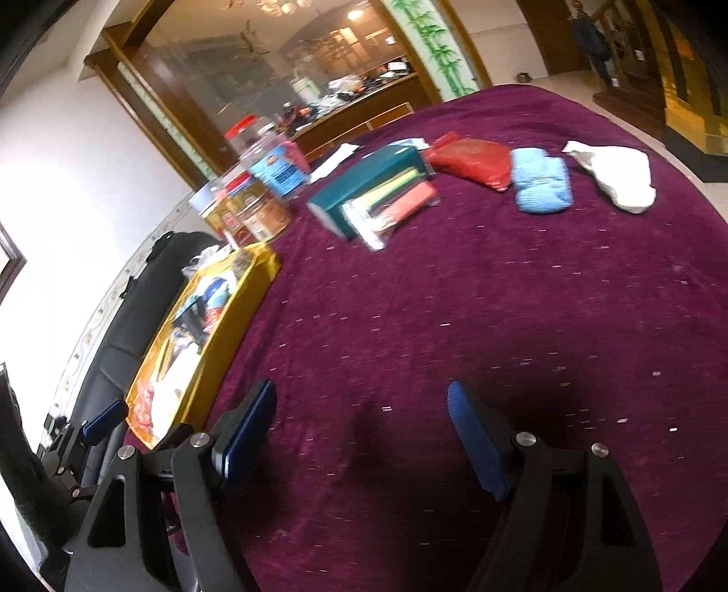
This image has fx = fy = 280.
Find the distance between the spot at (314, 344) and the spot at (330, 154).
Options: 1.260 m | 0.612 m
0.612 m
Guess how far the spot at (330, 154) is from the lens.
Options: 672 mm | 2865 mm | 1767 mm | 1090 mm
672 mm
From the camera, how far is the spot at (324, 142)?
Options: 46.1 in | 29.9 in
46.1 in
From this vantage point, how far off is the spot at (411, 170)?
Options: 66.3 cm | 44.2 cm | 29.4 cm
29.4 cm
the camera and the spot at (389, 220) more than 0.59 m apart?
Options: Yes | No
No
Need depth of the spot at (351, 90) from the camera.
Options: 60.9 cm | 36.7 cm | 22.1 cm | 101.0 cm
101.0 cm
